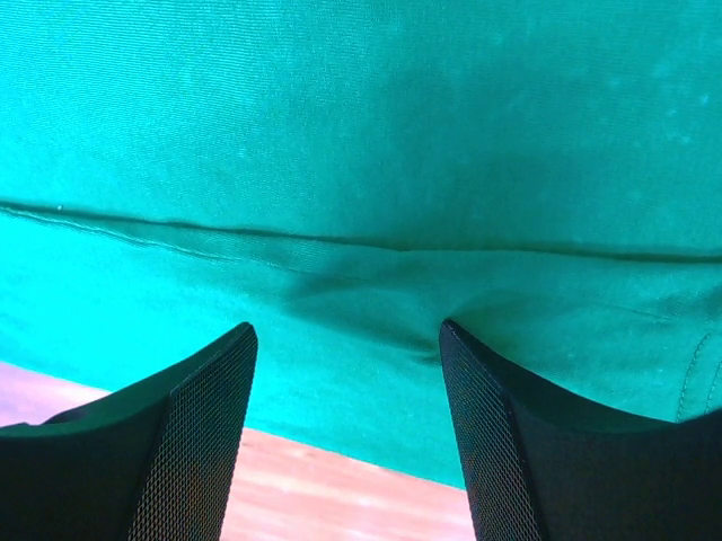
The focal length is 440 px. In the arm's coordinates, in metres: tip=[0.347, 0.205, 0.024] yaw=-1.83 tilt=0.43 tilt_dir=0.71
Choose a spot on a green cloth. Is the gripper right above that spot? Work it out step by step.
Green cloth: at (342, 177)
Where the gripper would land: (356, 312)
Gap right in the picture: about -0.002 m
Gap up in the picture: about 0.051 m
Picture right, in the arm's axes = (cos(yaw), sin(yaw)) = (cos(-1.83), sin(-1.83)) = (-0.256, -0.967)
Picture up, in the arm's axes = (-sin(yaw), cos(yaw)) = (0.967, -0.256)
Move = gap right * picture right + gap up * picture up = -0.002 * (-0.256, -0.967) + 0.051 * (0.967, -0.256) = (0.050, -0.011) m
New position = tip + move = (0.347, 0.205) + (0.050, -0.011) = (0.397, 0.194) m
Length of the move = sqrt(0.050^2 + (-0.011)^2) = 0.051 m
Lined up (within 0.02 m)? 0.051 >= 0.02, so no
